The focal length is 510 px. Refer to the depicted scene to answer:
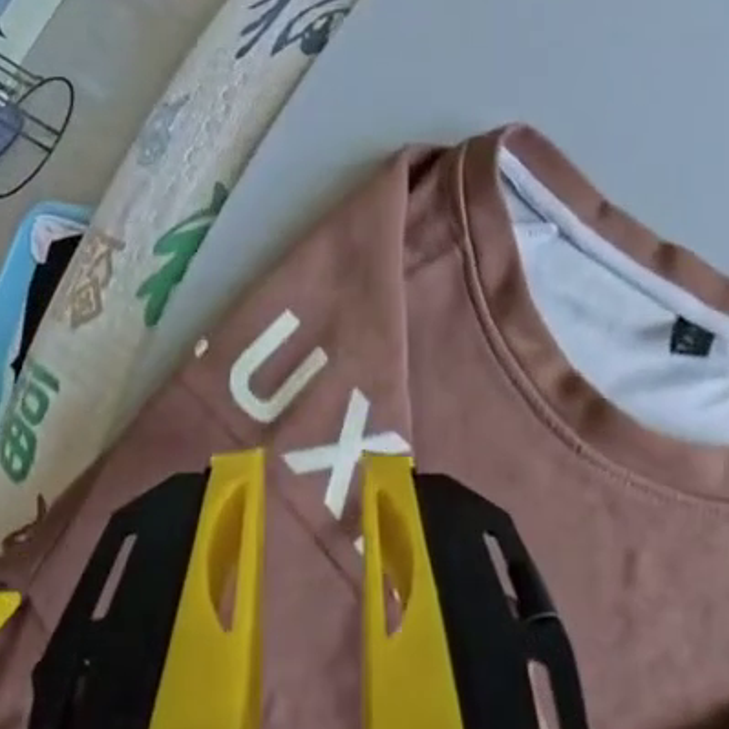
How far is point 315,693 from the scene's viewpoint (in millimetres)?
181

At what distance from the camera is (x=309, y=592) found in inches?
7.51

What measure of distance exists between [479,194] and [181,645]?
193mm

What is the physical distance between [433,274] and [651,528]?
0.421 feet

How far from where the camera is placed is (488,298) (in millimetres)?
200

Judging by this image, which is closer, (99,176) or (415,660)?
(415,660)

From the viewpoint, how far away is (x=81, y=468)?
0.875ft

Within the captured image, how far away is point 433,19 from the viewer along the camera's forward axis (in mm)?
252

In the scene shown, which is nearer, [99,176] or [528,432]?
[528,432]

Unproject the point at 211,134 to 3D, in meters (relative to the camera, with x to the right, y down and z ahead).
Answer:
(-0.092, -0.148, 0.303)

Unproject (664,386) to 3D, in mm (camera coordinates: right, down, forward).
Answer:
(114, 4, 179)

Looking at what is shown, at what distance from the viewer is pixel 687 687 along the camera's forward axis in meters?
0.15

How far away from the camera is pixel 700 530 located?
6.33 inches

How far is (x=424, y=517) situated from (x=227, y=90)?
0.32 metres

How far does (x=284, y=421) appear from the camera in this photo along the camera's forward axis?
0.21 m

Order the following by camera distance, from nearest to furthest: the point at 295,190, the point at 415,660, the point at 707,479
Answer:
the point at 415,660 → the point at 707,479 → the point at 295,190

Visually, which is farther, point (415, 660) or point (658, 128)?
point (658, 128)

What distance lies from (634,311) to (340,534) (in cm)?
14.5

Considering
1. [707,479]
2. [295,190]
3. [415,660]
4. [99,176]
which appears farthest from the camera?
[99,176]

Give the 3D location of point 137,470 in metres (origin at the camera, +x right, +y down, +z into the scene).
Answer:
(-0.108, 0.048, 0.224)

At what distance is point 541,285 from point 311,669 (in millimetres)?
182

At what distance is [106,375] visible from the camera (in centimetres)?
28.0

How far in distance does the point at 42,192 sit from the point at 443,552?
1336 millimetres
